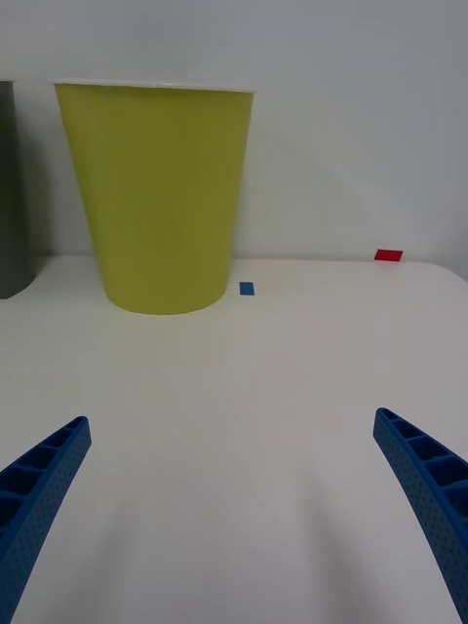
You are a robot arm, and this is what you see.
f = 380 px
Between pixel (317, 13) and pixel (375, 496), which is nearer the lens?
pixel (375, 496)
I need to know: is pixel (198, 279) over 0.3 m from the camera? Reply YES or NO.
YES.
Which is the far one, pixel (398, 206) or pixel (203, 518)?
pixel (398, 206)
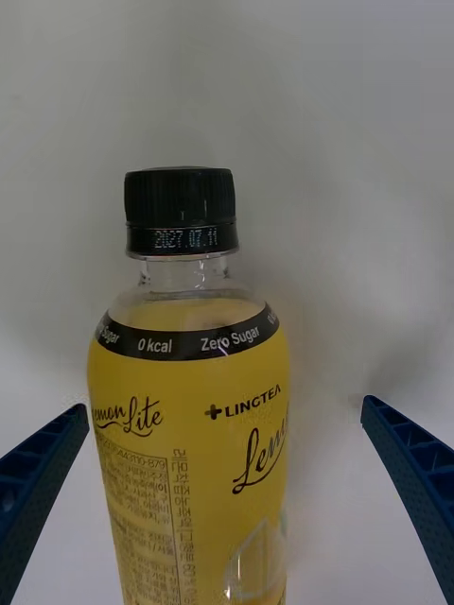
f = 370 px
Between pixel (323, 269) and pixel (124, 291), which is nearer the lens?
pixel (323, 269)
I need to know: is pixel (344, 241) over 0.18 m from the camera? Reply YES or NO.
NO.
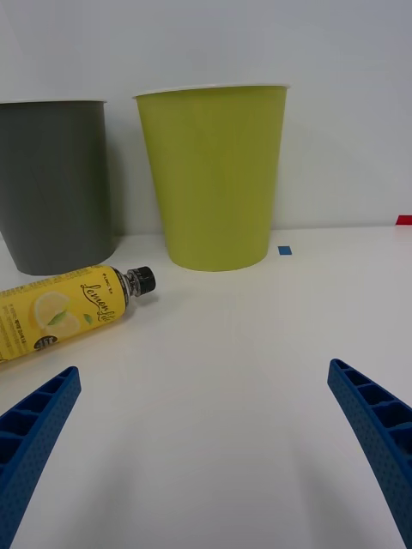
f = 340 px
Between pixel (248, 410) and pixel (195, 495), which is nearer the lens?
pixel (195, 495)
I need to know: is pixel (378, 496) over 0.3 m from the camera? Reply YES or NO.
NO.
